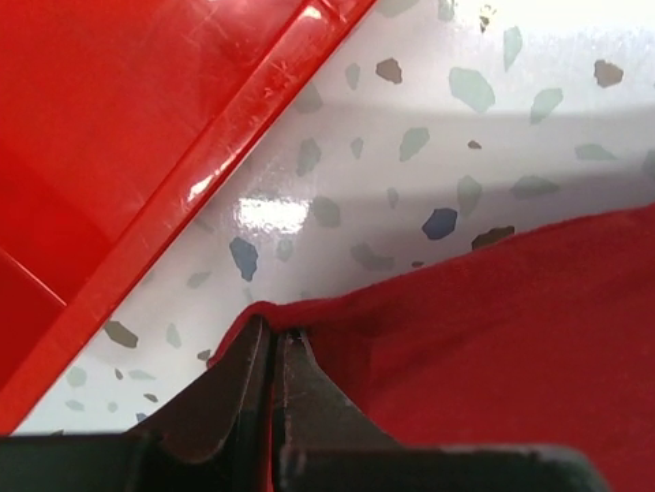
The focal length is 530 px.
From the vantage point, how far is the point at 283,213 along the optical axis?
0.768 ft

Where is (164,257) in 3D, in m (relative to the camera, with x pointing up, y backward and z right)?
(-0.006, -0.252, -0.078)

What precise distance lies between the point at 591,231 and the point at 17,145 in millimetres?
252

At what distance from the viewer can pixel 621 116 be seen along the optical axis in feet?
0.651

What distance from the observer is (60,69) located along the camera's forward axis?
0.222 m

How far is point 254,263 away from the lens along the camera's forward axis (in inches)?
9.64

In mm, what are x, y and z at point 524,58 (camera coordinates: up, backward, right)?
(69, -197, 72)

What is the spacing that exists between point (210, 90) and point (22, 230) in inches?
4.84

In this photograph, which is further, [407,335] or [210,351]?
[210,351]

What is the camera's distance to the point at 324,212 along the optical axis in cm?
23.1

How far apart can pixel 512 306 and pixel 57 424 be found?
259 mm

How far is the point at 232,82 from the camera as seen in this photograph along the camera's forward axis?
0.213 meters

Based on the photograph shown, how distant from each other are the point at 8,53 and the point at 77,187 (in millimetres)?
64

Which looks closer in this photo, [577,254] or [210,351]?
[577,254]

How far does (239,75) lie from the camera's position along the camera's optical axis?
0.695ft

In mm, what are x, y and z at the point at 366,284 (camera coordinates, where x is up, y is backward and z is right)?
(-17, -239, 17)

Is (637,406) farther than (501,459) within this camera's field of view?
Yes

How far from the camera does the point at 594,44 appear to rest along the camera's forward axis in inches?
7.54

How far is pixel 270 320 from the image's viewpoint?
0.453 ft

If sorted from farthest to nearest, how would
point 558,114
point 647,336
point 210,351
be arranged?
point 210,351
point 647,336
point 558,114

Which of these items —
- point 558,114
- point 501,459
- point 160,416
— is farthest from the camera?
point 558,114

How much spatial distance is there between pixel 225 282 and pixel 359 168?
0.084 metres

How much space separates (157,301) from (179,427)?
19.6cm
